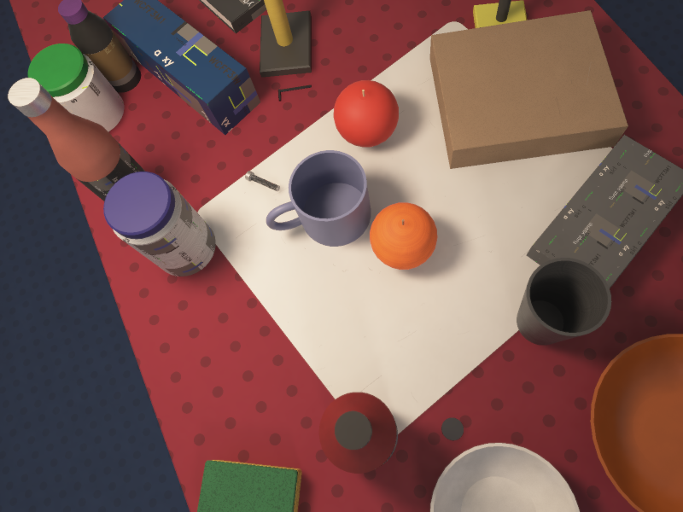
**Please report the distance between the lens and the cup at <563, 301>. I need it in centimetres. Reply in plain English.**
The camera is separated from the cup at <563, 301> by 57 centimetres.

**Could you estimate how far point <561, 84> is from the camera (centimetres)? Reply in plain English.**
Looking through the camera, point <561, 84> is about 63 centimetres away.

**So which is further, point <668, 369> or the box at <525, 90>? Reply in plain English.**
Of point <668, 369> and the box at <525, 90>, the one with the larger depth is the box at <525, 90>.

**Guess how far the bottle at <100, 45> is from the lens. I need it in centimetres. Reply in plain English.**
Along the camera's viewing axis, the bottle at <100, 45> is 68 centimetres out.

